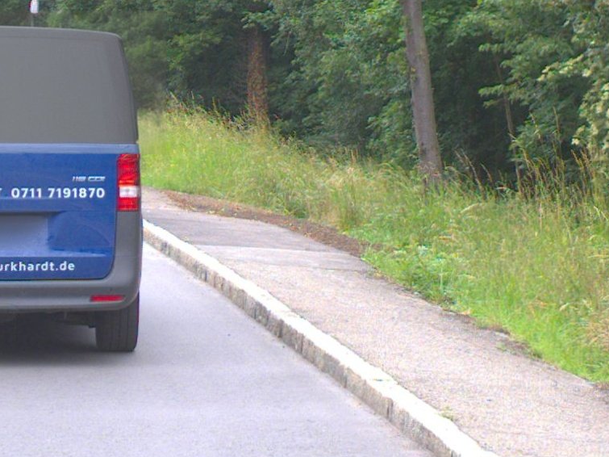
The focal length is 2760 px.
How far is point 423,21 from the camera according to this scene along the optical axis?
46570 mm

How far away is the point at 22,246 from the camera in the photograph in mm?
14404

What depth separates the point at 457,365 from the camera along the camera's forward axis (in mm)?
13820

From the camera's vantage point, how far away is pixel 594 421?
1176cm

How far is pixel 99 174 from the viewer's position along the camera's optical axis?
47.5ft

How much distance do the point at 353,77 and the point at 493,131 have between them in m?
6.46

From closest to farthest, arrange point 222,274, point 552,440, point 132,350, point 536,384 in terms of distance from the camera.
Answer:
point 552,440, point 536,384, point 132,350, point 222,274

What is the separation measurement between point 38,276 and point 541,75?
1073 inches

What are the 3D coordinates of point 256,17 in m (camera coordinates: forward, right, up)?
(66.81, -1.16, 5.08)

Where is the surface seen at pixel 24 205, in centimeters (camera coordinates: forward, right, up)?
(1455, -148, 12)

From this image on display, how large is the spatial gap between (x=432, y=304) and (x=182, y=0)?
49.6 meters

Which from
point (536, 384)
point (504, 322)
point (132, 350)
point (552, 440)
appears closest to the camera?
point (552, 440)

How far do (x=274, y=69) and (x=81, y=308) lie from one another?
174 feet

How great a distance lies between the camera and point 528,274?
20503 mm

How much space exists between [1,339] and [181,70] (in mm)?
52995

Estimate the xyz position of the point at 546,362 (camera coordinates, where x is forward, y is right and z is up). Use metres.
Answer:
(14.92, 1.29, -0.71)

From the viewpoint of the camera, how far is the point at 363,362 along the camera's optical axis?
13743 mm

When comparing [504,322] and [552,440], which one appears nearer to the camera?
[552,440]

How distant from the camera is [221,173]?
3907cm

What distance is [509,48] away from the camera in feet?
142

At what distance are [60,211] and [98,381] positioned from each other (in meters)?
1.55
